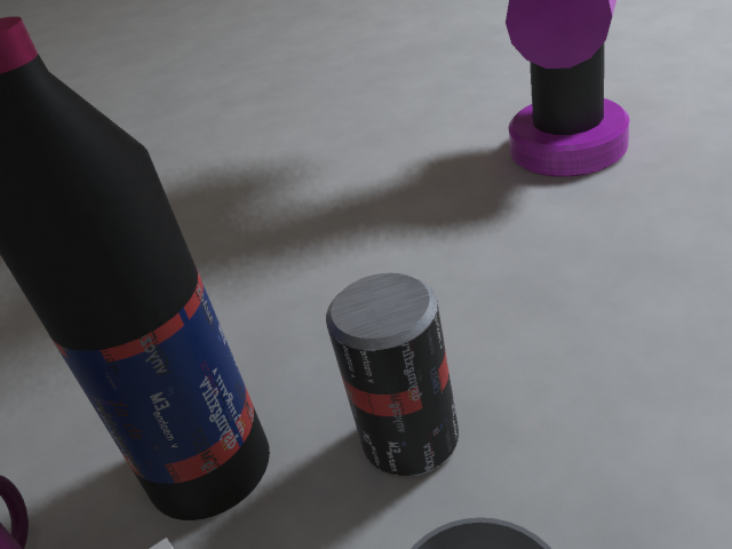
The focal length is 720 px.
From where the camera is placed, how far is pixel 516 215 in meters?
0.674

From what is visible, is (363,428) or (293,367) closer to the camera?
(363,428)

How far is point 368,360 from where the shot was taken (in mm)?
399

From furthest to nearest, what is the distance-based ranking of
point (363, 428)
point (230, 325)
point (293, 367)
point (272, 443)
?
point (230, 325) > point (293, 367) > point (272, 443) > point (363, 428)

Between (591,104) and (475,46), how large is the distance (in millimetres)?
377

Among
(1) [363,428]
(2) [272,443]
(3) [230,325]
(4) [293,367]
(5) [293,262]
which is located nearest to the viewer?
(1) [363,428]

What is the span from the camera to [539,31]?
0.636m

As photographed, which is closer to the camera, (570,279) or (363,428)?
(363,428)

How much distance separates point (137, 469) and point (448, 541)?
0.647ft

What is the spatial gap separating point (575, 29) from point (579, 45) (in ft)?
0.048

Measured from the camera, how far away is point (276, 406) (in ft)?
1.759

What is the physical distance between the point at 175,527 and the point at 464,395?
0.704 feet

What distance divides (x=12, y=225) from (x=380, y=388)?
209 mm

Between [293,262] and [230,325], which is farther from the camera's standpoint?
[293,262]

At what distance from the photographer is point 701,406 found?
465mm

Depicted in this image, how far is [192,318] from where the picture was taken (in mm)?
400

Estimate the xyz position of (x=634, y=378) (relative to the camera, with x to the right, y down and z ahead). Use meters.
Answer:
(0.185, 0.071, 0.494)

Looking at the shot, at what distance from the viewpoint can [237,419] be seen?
45.1 centimetres

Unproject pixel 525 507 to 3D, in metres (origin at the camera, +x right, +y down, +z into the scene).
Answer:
(0.096, 0.140, 0.431)

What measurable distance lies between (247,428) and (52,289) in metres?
0.164

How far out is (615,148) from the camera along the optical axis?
0.698 m

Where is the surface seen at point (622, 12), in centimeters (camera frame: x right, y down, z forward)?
(36.7, -37.5, 102.3)

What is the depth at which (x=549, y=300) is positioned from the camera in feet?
1.878
